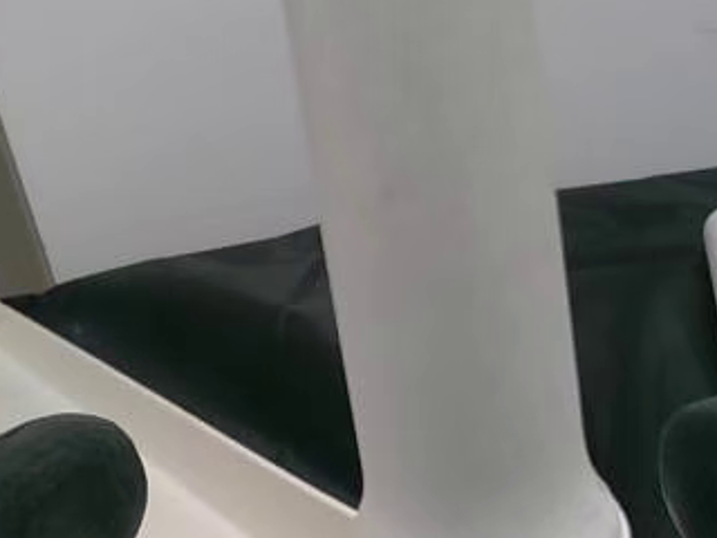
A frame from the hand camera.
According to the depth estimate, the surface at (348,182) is 12.6 centimeters from the camera.
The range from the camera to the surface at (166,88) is 51.1 centimeters.
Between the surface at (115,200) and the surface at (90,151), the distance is 3.1 centimeters.
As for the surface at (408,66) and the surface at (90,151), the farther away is the surface at (90,151).
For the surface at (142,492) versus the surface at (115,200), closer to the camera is the surface at (142,492).
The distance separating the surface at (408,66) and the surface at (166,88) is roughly 41.7 centimeters.
